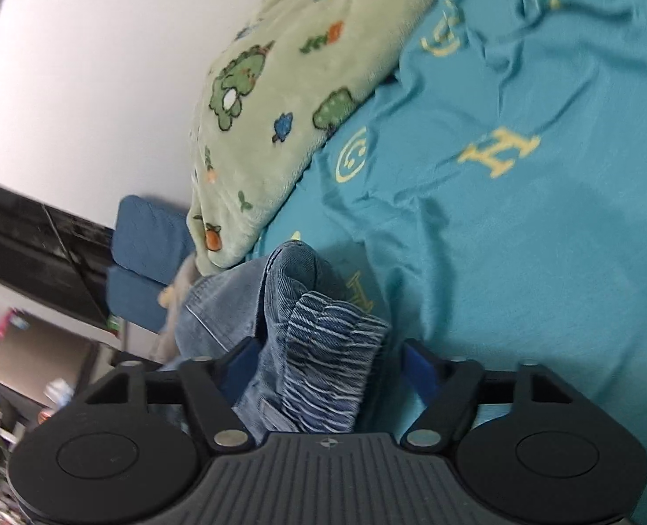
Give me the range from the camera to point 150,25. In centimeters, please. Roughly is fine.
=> Around 77 cm
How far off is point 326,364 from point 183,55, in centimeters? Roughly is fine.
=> Around 113 cm
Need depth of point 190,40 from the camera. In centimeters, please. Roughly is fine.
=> Around 83 cm
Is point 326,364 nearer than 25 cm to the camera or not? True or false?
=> True
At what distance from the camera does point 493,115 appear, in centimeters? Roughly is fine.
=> Around 18 cm
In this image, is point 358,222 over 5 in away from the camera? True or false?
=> True
